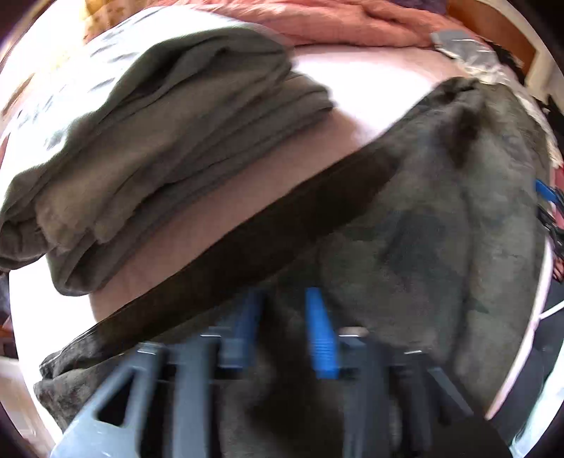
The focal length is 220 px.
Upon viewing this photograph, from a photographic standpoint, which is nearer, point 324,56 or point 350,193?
point 350,193

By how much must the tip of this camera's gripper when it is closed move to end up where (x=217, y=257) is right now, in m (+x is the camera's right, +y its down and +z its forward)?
(-0.042, -0.020, 0.008)

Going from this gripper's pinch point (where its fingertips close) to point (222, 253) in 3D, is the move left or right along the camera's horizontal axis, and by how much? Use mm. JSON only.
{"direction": "left", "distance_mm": 38}

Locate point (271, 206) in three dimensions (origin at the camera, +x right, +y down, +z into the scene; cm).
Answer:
(-0.6, -2.1, 15.5)

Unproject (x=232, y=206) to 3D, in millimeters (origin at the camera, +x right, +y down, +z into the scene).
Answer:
(-36, -22, 160)

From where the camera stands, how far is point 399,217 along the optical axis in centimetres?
13.3

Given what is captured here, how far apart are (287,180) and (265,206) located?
0.092ft

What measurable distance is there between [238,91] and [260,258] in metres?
0.11

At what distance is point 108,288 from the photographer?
0.455 ft

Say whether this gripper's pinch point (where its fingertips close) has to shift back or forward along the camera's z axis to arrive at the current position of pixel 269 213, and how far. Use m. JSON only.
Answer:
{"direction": "forward", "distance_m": 0.021}

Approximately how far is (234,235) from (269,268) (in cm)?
3.5

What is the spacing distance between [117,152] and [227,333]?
10.7 centimetres

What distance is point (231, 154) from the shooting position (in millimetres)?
150

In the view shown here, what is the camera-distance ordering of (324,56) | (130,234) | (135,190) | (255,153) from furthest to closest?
(324,56) → (255,153) → (130,234) → (135,190)

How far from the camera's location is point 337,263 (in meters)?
0.13

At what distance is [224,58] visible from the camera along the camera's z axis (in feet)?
0.30

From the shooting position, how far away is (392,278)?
0.379 feet

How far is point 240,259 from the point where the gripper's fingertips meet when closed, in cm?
3.2

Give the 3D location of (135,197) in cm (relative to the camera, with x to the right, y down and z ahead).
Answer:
(-8.7, -2.3, 10.7)

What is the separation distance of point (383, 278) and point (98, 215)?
0.565ft

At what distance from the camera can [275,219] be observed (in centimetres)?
14.8

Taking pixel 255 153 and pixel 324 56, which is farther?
pixel 324 56

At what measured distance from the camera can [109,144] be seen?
81mm

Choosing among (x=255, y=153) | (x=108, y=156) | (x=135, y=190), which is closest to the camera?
(x=108, y=156)

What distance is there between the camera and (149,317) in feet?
0.40

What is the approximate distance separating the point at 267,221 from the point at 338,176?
0.213 feet
